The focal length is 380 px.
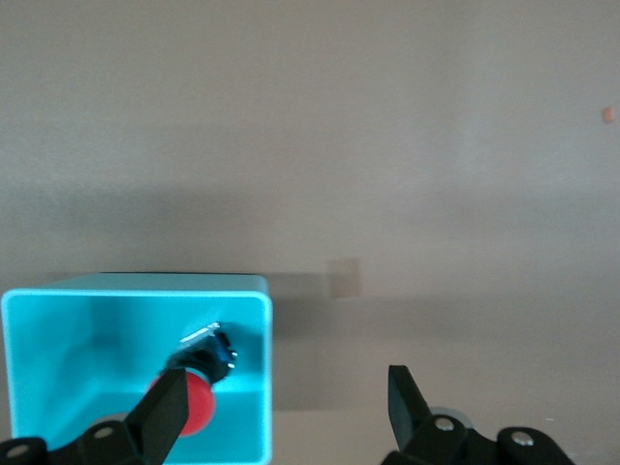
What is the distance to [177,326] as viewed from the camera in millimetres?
273

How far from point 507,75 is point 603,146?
91 millimetres

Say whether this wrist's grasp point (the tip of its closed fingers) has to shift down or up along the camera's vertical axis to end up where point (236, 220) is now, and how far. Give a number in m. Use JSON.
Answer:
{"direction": "up", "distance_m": 0.074}

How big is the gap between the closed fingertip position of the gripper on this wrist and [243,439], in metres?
0.105

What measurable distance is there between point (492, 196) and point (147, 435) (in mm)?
260

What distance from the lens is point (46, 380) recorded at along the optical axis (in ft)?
0.727

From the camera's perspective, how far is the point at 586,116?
0.271 metres

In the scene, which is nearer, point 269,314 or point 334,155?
point 269,314

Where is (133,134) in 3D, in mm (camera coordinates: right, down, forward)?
(-123, -70, 255)

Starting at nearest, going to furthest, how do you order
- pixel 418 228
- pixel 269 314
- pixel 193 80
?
pixel 269 314
pixel 193 80
pixel 418 228

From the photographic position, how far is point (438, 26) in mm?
257

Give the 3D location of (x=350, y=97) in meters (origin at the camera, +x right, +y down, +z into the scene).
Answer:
(0.026, -0.097, 0.260)

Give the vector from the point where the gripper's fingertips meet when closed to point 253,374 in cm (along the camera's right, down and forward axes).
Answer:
(-3.5, 4.1, 11.8)

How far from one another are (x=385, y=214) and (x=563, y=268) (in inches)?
5.78

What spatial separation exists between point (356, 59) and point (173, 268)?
0.638 feet

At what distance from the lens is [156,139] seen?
0.840 ft

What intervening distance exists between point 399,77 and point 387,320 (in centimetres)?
17.6

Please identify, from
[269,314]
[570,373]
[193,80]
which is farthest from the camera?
[570,373]

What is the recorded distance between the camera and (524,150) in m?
0.272

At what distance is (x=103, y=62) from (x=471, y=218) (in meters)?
0.278

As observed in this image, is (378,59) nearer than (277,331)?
Yes

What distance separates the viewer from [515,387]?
29.7cm

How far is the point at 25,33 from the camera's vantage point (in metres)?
0.242

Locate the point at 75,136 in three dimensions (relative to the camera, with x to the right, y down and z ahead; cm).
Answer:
(-16.1, -6.8, 25.2)

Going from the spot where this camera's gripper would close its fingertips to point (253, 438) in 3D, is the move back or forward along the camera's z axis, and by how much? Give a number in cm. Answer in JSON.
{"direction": "forward", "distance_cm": 7.4}

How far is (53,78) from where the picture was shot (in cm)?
24.7

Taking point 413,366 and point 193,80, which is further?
point 413,366
